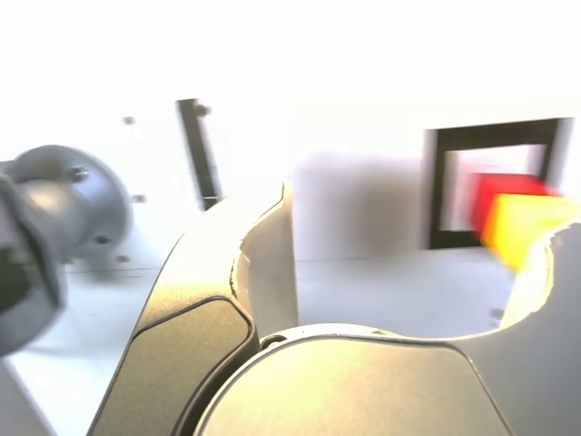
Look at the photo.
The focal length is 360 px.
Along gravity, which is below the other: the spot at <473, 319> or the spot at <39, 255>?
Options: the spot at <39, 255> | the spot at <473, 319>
the spot at <473, 319>
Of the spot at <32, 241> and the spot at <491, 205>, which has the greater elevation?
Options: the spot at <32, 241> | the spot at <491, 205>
the spot at <32, 241>
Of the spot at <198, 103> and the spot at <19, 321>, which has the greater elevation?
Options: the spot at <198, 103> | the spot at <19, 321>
the spot at <19, 321>
